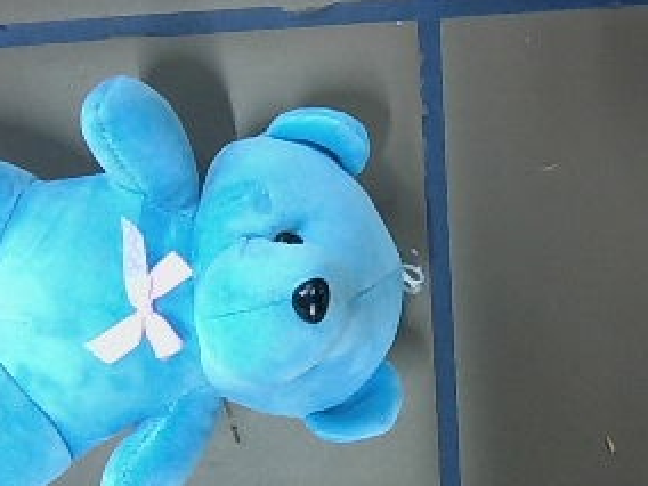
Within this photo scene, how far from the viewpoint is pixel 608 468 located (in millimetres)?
485

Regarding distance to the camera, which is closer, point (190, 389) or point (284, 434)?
point (190, 389)

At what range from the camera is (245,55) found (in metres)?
0.469

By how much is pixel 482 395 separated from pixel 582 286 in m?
0.068

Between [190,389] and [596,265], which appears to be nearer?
[190,389]

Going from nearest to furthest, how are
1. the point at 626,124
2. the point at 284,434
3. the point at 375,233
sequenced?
the point at 375,233, the point at 626,124, the point at 284,434

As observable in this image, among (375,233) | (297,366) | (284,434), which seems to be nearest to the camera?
(297,366)

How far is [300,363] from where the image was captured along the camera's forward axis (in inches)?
15.88

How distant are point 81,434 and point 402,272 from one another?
15.5 centimetres

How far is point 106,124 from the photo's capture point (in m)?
0.412

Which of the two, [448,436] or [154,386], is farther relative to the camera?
[448,436]

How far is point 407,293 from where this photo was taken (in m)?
0.480

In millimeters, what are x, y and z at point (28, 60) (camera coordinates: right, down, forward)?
(-131, -81, 477)

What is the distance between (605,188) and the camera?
18.36 inches

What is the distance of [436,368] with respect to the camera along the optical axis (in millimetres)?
484

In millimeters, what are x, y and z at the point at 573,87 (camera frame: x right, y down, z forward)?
(110, -68, 461)

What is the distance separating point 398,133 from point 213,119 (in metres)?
0.082

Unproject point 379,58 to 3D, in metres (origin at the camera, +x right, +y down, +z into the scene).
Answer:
(0.025, -0.081, 0.465)

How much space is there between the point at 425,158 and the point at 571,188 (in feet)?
0.218

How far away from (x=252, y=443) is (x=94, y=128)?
170 mm

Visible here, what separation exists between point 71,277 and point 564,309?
0.216 m

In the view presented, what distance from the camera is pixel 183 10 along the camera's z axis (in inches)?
18.43

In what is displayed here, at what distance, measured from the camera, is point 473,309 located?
1.571ft
